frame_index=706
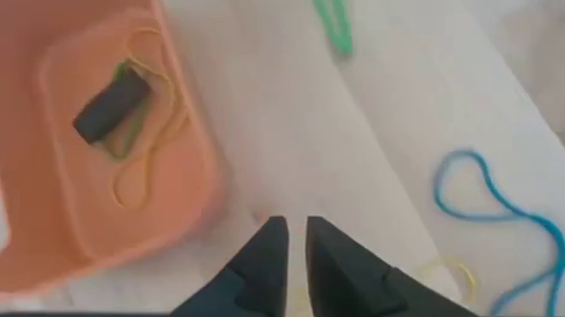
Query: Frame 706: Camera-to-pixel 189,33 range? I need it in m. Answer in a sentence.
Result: Its depth is about 0.296 metres.
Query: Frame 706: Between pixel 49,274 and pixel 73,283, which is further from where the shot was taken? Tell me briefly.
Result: Pixel 73,283.
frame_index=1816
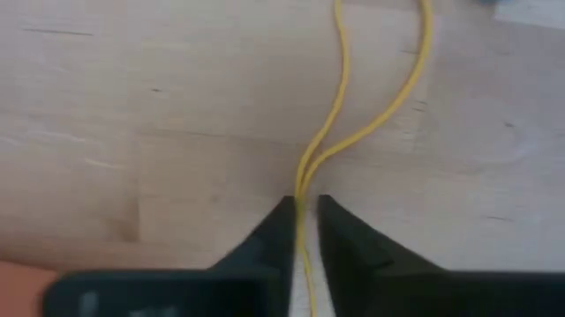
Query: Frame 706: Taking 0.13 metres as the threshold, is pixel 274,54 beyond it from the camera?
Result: yep
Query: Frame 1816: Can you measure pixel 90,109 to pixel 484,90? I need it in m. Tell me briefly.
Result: Straight line: 0.126 metres.
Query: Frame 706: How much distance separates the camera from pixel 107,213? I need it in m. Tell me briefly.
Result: Estimated at 0.267 metres.
